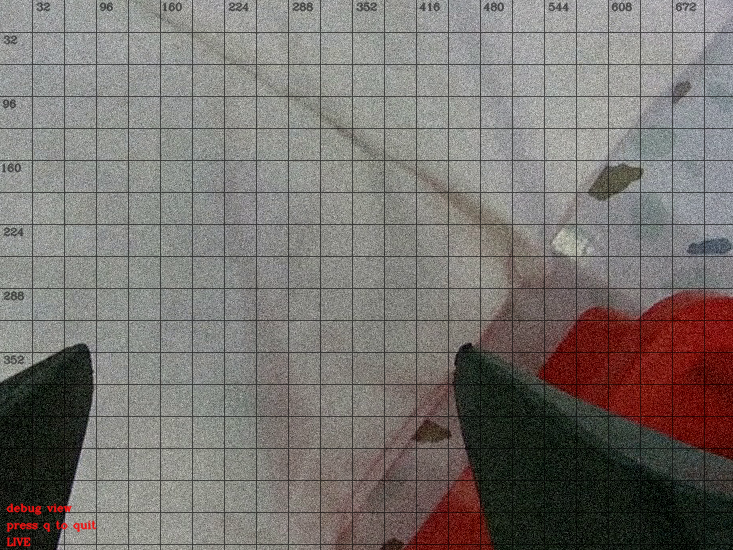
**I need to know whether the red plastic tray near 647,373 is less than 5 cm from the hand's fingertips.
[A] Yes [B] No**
B

